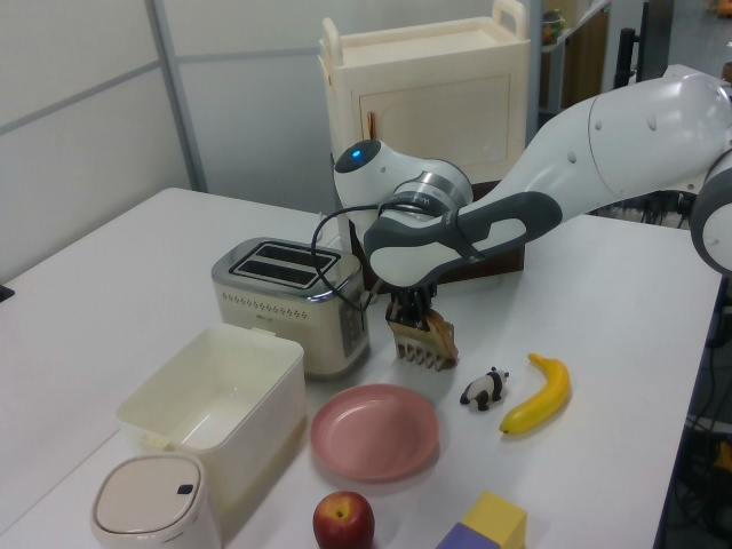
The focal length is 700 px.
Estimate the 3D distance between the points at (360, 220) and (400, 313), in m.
0.195
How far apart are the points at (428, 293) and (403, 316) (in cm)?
6.7
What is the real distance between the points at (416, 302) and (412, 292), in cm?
2.0
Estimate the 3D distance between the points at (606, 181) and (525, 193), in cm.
7.9
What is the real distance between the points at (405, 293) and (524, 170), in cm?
36.7
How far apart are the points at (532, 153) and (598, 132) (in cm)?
7.5
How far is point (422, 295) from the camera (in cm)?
110.0
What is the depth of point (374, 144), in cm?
89.8
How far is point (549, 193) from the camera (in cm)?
71.2
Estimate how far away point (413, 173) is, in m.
0.876
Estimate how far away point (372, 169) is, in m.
0.880
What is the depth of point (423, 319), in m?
1.110
